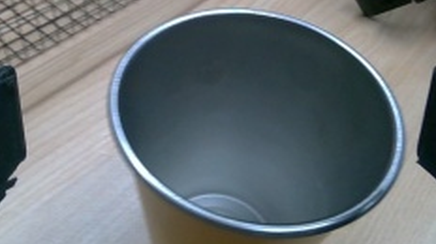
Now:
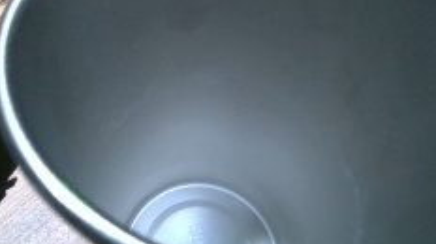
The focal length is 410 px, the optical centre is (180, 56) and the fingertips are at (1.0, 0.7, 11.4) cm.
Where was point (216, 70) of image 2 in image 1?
[229, 109]
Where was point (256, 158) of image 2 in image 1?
[258, 173]
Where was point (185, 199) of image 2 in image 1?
[204, 206]
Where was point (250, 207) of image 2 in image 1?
[254, 210]
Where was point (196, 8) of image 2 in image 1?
[216, 68]
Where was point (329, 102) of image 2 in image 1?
[307, 133]
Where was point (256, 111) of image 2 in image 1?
[258, 139]
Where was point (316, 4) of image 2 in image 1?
[296, 68]
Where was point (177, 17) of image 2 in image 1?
[204, 75]
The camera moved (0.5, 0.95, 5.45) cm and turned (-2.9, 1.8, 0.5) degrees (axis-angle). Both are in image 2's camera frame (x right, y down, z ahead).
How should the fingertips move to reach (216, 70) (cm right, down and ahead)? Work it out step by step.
Match in image 1: (229, 109)
Lens distortion: small
With the camera's turn undone = (229, 109) rotated by (2.9, -1.8, -0.5) degrees = (216, 88)
Shift in y = 88 - 70 = 18 px
Pixels from centre = 88 - 56 = 32 px
Depth = (focal length * move down - pixels from centre * move ahead) / shift = (410 * 0.95 - 32 * 5.45) / 18 = (389.5 - 174.4) / 18 = 215.1 / 18 = 11.9 cm
Right of the camera = (x - centre x) * depth / focal length = (216 - 180) * 11.9 / 410 = 1.0 cm
Down from the camera = (y - centre y) * depth / focal length = (70 - 56) * 11.9 / 410 = 0.4 cm
Offset = (right, down, depth) - fingertips = (1.0, 0.4, 11.9) - (1.0, 0.7, 11.4) = (0.0, -0.3, 0.5) cm
If I closed now, would that point be between the fingertips? maybe
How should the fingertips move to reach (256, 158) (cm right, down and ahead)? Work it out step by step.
Match in image 1: (258, 173)
Lens distortion: small, but there's too little parallax to triangulate reliably
Estimated depth: about 13.6 cm
Right of the camera = (x - centre x) * depth / focal length = (256 - 180) * 13.6 / 410 = 2.5 cm
Down from the camera = (y - centre y) * depth / focal length = (158 - 56) * 13.6 / 410 = 3.4 cm
Offset = (right, down, depth) - fingertips = (2.5, 3.4, 13.6) - (1.0, 0.7, 11.4) = (1.5, 2.7, 2.2) cm
If I closed now, would that point be between the fingertips? no
